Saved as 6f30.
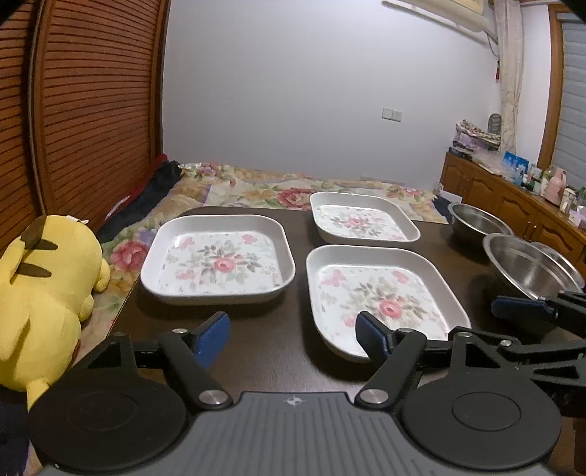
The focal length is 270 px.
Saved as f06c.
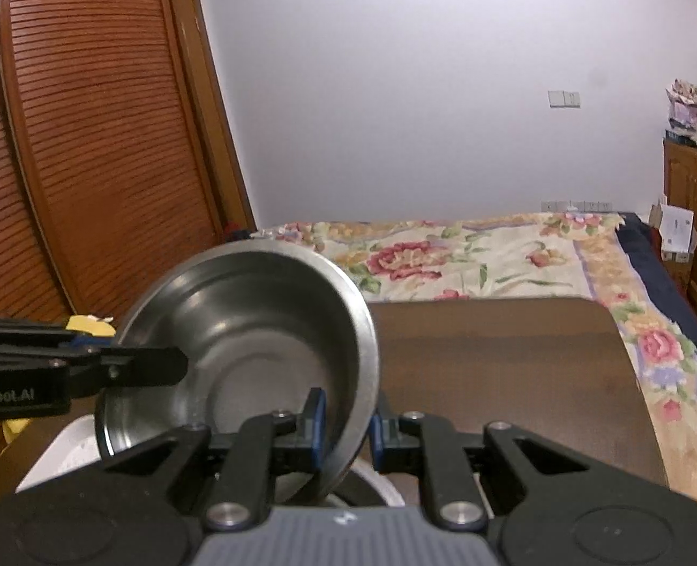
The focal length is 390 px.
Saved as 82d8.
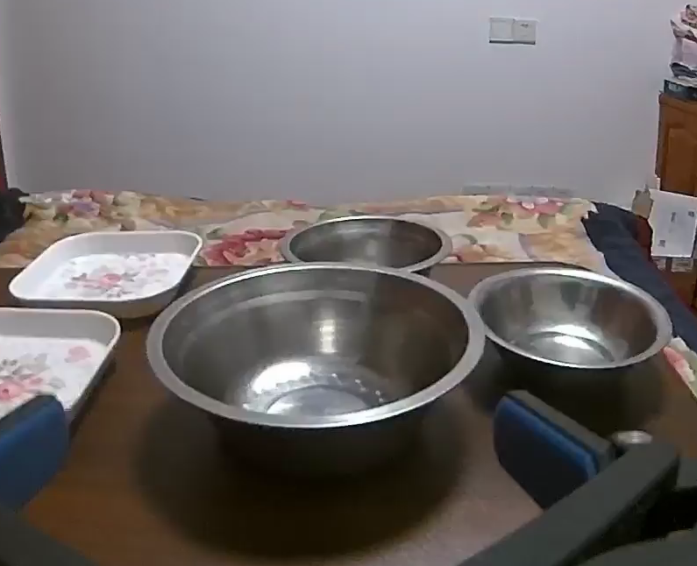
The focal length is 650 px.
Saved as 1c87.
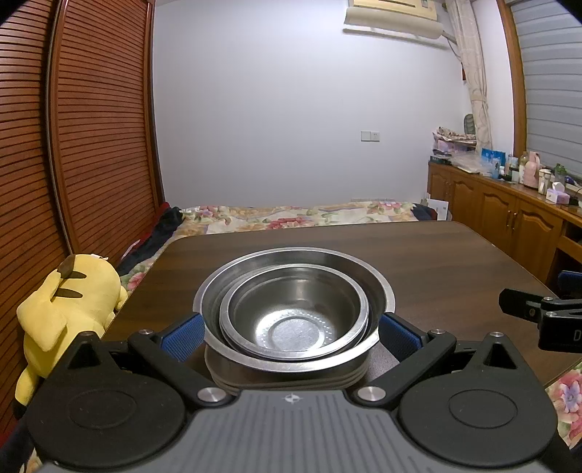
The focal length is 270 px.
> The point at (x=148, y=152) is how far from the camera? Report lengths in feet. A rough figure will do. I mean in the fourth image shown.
Seen from the camera, the point at (x=148, y=152) lies at a depth of 4 feet.
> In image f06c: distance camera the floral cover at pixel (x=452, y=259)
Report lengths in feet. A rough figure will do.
The floral cover at pixel (x=452, y=259) lies at roughly 4 feet from the camera.
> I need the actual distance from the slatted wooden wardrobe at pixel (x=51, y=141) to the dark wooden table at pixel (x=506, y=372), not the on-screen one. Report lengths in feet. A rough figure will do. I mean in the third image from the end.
Measured in 3D, the distance from the slatted wooden wardrobe at pixel (x=51, y=141) to the dark wooden table at pixel (x=506, y=372) is 4 feet.
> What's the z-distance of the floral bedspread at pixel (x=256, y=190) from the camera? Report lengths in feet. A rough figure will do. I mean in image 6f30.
The z-distance from the camera to the floral bedspread at pixel (x=256, y=190) is 4 feet.
